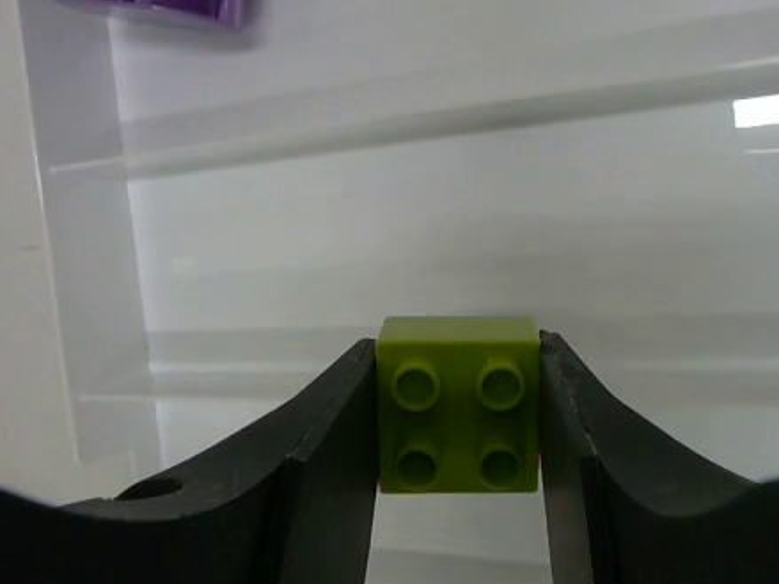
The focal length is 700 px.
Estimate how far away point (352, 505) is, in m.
0.11
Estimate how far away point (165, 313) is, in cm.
26.5
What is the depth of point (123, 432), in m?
0.26
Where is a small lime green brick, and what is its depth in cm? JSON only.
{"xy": [456, 378], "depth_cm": 13.2}
